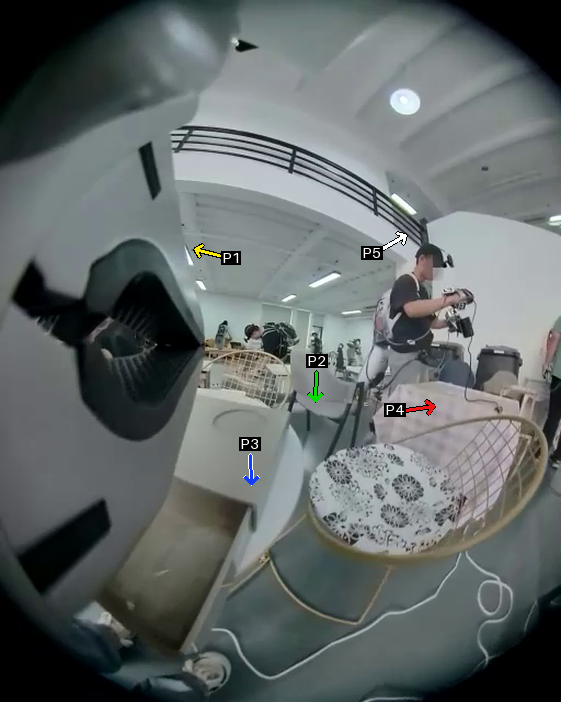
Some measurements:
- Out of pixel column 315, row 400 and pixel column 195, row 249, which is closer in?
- Pixel column 315, row 400
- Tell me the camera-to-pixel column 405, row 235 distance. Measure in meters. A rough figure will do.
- 2.3 metres
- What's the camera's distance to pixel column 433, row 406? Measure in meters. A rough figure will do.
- 0.6 metres
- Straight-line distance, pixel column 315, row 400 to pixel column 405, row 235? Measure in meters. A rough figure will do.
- 3.5 metres
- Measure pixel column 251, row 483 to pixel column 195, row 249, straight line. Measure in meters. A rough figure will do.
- 4.2 metres
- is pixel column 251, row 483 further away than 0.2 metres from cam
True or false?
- False
